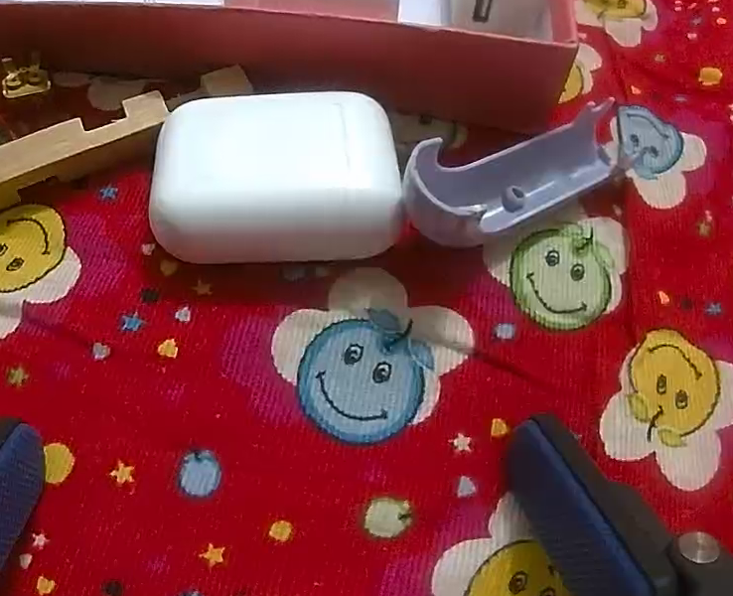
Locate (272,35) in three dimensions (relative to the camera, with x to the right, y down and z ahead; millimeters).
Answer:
(-21, -63, 135)

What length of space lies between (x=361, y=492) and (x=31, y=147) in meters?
0.11

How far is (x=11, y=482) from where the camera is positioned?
90mm

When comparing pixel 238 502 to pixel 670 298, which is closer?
pixel 238 502

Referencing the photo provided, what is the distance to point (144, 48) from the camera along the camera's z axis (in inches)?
5.64

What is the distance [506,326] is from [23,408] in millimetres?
104

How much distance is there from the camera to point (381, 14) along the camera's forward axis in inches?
5.25

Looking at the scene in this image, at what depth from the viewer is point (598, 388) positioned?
0.13 m

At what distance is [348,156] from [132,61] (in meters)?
0.07

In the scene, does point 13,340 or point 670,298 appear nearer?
point 13,340

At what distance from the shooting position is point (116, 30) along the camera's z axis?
0.14 m

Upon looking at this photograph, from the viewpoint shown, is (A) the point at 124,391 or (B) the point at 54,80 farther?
(B) the point at 54,80

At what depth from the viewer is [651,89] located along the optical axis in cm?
17.4

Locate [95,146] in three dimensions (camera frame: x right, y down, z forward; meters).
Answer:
(-0.063, -0.035, 0.130)

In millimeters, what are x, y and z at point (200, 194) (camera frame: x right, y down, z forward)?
(-33, -21, 118)

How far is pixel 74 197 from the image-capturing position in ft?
0.45

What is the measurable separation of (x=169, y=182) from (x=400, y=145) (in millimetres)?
62

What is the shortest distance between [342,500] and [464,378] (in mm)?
35

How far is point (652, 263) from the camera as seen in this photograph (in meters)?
0.14

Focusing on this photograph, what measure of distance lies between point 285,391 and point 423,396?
28 millimetres

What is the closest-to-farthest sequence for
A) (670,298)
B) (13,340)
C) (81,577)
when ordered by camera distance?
(81,577) < (13,340) < (670,298)

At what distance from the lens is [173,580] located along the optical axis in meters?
0.10

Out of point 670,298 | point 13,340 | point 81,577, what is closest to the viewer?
point 81,577
